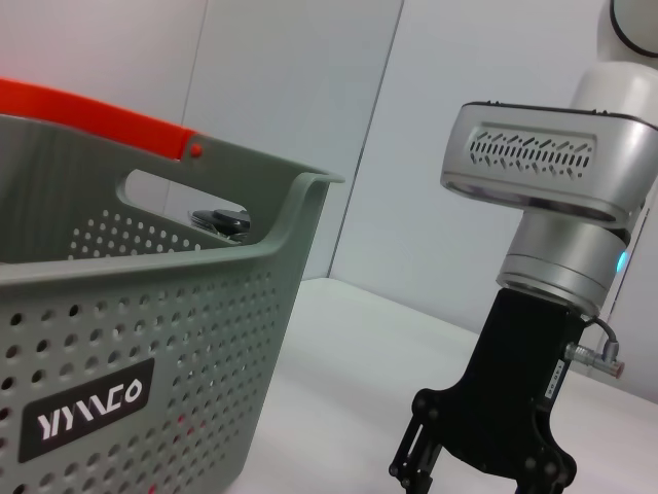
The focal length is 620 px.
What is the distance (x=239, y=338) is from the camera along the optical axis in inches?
11.88

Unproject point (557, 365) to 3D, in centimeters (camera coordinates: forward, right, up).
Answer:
(32.6, 12.1, -5.9)

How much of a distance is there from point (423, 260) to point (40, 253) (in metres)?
0.566

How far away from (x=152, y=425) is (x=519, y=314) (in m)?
0.197

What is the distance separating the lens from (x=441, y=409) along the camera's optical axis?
0.352m

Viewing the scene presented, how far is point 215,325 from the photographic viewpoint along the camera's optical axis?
279 mm

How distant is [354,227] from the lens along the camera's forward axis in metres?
0.939

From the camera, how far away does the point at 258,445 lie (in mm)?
432

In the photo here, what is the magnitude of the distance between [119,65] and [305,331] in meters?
0.329

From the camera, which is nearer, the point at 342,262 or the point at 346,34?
the point at 346,34

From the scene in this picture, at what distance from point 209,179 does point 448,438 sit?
219 millimetres

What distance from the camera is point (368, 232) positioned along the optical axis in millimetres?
930

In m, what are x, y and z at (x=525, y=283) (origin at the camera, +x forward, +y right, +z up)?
(0.341, 0.110, -0.018)

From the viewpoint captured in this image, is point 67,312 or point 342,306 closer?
point 67,312

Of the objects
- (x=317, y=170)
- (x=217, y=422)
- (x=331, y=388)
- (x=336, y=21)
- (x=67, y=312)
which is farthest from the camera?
(x=336, y=21)

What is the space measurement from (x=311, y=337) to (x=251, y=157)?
0.319 m

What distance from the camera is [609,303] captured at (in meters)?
0.815

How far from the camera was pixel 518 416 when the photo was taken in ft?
1.071

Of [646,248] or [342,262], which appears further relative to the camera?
[342,262]

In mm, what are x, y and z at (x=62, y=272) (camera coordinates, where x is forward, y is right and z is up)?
(181, -75, -6)

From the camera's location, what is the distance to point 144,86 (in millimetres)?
541

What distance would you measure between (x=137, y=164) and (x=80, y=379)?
25.3cm

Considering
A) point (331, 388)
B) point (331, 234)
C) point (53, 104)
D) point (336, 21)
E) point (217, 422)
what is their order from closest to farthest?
point (217, 422), point (53, 104), point (331, 388), point (336, 21), point (331, 234)
